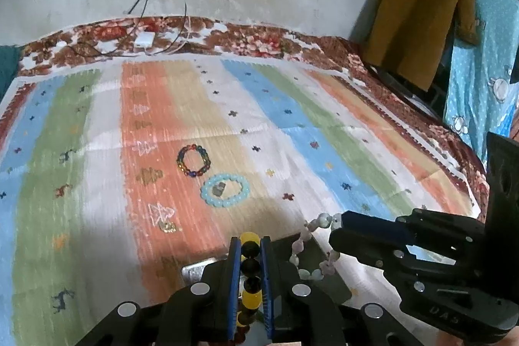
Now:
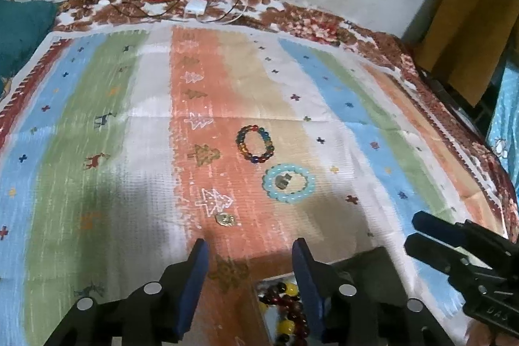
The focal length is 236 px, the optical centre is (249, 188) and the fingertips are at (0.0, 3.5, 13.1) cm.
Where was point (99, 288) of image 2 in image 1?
[71, 294]
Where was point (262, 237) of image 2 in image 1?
[201, 238]
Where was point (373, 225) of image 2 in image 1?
[310, 217]
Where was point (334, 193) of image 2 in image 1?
[270, 193]
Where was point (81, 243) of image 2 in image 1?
[55, 260]
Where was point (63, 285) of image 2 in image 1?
[43, 296]
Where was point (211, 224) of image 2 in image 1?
[156, 232]
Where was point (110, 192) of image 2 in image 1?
[75, 215]
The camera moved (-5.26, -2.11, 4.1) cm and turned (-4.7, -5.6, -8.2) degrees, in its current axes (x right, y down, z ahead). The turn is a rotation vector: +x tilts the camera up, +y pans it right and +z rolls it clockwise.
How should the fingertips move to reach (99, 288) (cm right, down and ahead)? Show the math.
Match in image 1: (71, 294)
Lens distortion: too large to triangulate
Depth by eye: about 17.0 cm
Right of the camera: about -13.8 cm
Down from the camera: about 9.2 cm
From the fingertips = (right, down, depth) - fingertips = (-13.8, 9.2, 17.0) - (0.0, 3.5, 13.1) = (-13.8, 5.7, 3.9) cm
Would closing now pinch that exact spot? no
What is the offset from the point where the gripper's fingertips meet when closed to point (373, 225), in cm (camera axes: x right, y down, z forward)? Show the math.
Match in image 1: (310, 217)
Lens distortion: too large to triangulate
Depth by eye: about 29.4 cm
Right of the camera: about 17.3 cm
Down from the camera: about 5.3 cm
From the fingertips = (right, down, depth) - fingertips = (17.3, 5.3, 29.4) - (0.0, 3.5, 13.1) = (17.3, 1.8, 16.3) cm
Would closing now pinch that exact spot? no
